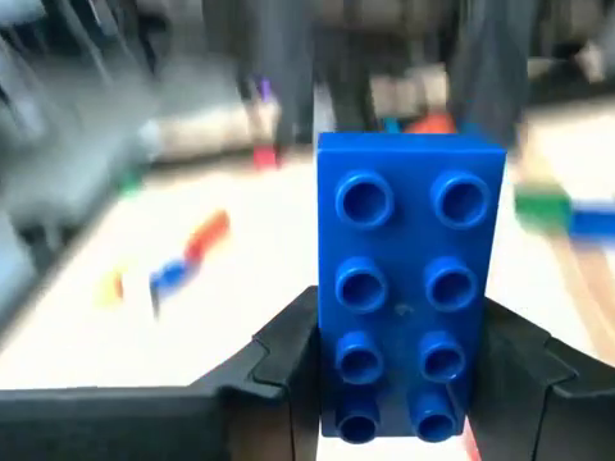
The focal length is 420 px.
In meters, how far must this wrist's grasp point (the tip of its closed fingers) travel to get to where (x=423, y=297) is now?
0.031

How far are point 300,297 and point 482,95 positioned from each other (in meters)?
0.083

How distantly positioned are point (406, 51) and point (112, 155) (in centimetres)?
334.8

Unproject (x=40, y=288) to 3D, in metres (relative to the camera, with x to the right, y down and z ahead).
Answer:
(-0.305, 0.067, 0.503)

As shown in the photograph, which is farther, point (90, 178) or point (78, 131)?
point (78, 131)

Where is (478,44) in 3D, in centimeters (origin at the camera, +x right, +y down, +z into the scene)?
(5.5, -6.0, 12.8)

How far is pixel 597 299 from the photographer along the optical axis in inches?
11.55

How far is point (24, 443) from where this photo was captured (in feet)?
0.129

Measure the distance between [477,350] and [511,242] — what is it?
12.71 inches

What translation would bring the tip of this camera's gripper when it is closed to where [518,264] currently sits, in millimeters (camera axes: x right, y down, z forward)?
(161, 9, 233)

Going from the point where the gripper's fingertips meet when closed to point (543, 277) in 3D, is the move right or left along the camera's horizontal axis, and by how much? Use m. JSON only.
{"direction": "right", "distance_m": 0.174}

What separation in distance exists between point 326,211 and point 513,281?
1.016ft

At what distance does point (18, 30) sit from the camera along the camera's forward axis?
3.450 m

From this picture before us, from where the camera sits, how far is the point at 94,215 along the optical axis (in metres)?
0.602

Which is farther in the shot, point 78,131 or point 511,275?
point 78,131

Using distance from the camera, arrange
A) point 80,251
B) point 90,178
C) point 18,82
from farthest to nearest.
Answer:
point 18,82 > point 90,178 > point 80,251

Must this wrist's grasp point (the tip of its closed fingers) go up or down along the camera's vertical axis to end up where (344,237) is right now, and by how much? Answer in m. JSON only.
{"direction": "up", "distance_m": 0.019}

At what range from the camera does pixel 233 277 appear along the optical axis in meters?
0.434

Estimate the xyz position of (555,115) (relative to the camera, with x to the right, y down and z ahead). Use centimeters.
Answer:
(31.8, -14.8, 50.3)

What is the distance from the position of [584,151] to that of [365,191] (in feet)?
1.562

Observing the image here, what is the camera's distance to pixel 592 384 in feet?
0.178

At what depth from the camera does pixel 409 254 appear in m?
0.075

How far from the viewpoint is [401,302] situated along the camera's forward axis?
0.256 ft

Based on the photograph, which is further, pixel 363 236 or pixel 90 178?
pixel 90 178

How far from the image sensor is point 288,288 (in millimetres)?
399

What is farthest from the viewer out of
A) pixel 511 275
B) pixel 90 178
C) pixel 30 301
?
pixel 90 178

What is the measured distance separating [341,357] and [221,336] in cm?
31.7
